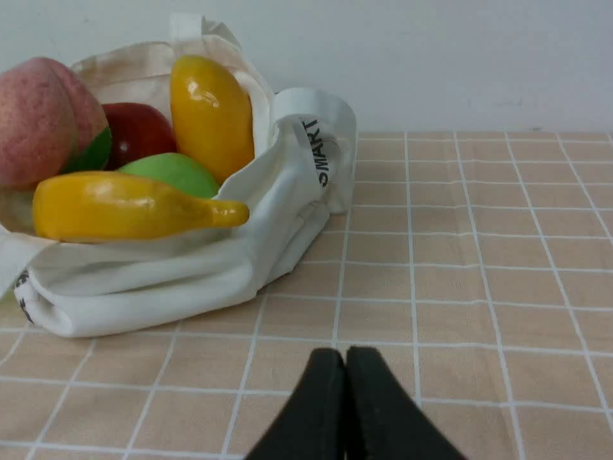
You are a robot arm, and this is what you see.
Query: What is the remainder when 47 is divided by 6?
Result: The remainder is 5.
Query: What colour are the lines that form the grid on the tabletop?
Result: The grid lines are white.
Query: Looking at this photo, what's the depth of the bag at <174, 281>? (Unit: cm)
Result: The photo places the bag at <174, 281> at a depth of 34.7 centimeters.
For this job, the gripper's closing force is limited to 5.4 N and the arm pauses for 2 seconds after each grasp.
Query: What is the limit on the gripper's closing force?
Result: The gripper's closing force is limited to 5.4 N.
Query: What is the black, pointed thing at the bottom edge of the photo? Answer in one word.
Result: Gripper
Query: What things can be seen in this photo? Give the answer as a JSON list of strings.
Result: ["white cloth bag", "pinkish-red round fruit", "dark red round fruit", "green fruit", "yellow-orange oval fruit", "long yellow fruit", "tabletop with a grid of pale lines", "black gripper fingers"]
